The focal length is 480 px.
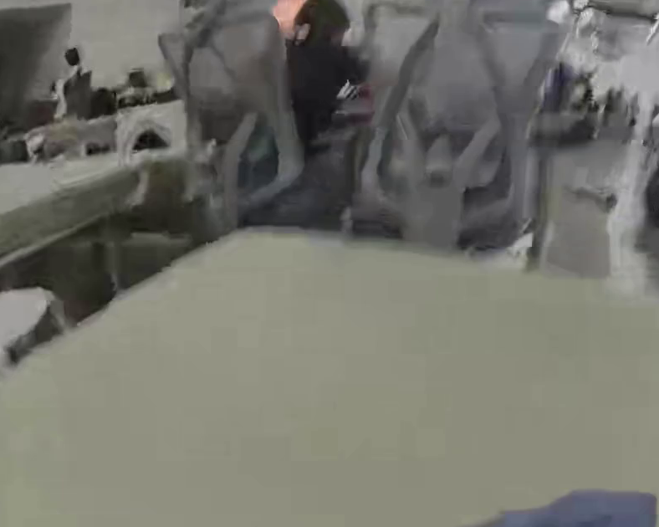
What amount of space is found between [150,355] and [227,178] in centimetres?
89.0

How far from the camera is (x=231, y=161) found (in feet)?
4.73

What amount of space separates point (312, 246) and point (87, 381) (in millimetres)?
567

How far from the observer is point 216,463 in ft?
1.44

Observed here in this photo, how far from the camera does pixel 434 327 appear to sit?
2.185 ft

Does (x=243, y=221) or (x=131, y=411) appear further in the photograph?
(x=243, y=221)

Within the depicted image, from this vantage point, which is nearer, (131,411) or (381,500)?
(381,500)

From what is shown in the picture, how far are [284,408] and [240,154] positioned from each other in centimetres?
105.6

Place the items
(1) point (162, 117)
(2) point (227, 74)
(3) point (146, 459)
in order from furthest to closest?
(1) point (162, 117) > (2) point (227, 74) > (3) point (146, 459)

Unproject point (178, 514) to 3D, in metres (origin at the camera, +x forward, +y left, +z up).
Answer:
(0.380, 0.148, -0.206)

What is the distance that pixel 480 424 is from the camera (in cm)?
45.6

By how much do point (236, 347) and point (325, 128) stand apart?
1.03m

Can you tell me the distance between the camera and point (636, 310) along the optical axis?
69.7cm

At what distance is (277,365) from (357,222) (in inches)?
34.62

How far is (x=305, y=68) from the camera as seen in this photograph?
4.993 feet

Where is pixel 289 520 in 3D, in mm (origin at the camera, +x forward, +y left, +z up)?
(364, 45, -208)

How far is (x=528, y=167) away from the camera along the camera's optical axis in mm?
1152

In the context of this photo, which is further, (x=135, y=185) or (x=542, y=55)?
(x=135, y=185)

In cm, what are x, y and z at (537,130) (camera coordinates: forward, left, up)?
(110.7, -49.6, 35.3)

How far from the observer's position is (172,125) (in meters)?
2.39

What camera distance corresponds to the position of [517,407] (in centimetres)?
47.9

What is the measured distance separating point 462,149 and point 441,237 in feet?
0.76

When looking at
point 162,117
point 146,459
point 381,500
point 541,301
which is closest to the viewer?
point 381,500
